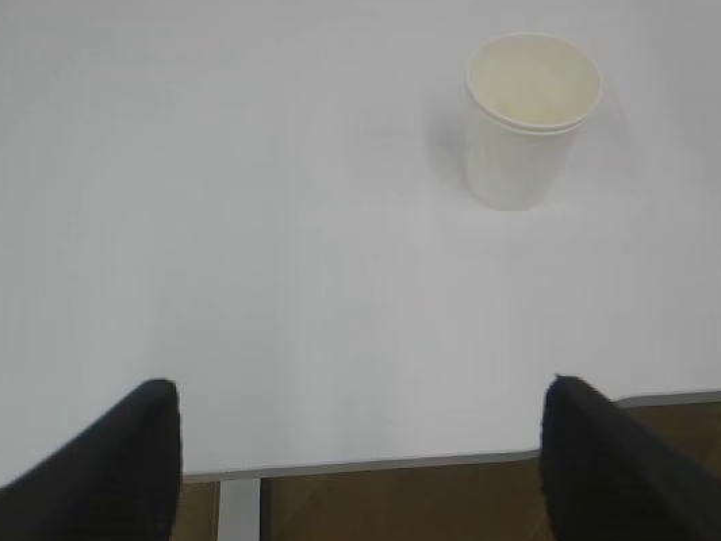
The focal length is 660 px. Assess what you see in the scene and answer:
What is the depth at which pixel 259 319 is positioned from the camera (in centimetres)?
39.5

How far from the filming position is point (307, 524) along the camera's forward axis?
1015 millimetres

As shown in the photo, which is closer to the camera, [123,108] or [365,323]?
[365,323]

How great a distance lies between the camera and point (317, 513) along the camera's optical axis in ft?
3.350

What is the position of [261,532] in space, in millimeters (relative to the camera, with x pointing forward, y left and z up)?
(1011, 148, -392)

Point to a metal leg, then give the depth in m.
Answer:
(238,540), 1.001 m

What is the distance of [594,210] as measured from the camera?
0.433 m

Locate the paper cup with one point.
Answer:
[528,119]

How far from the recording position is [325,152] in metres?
0.460

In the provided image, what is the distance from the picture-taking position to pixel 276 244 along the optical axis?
1.385 feet

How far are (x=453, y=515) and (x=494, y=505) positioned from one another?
6.4cm

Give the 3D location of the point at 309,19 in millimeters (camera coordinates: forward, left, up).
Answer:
(531, 41, 202)

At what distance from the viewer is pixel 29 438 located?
36.1cm

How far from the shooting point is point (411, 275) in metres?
0.409

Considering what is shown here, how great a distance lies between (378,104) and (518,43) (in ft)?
0.408

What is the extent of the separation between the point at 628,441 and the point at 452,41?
1.527ft

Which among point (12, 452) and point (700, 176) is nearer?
point (12, 452)

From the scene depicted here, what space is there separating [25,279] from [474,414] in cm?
28.2
